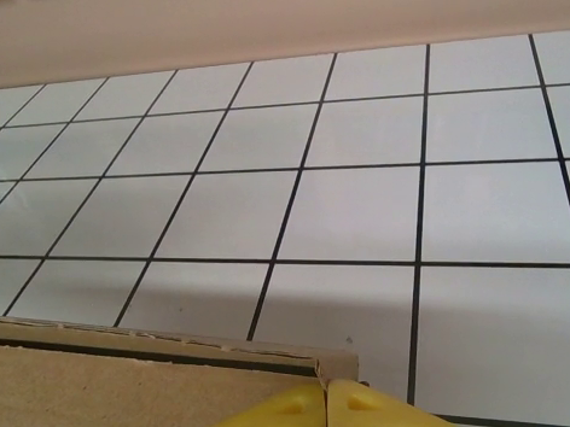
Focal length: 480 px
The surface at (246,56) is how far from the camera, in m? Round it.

Looks like 0.59 m.

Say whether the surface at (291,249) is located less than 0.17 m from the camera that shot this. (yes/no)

No

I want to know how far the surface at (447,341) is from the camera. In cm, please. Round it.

I'd say 26 cm.

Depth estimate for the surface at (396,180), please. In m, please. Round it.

I'd estimate 0.36 m.

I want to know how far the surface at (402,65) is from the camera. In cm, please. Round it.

Depth: 48 cm.

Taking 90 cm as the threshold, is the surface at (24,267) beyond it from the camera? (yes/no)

No

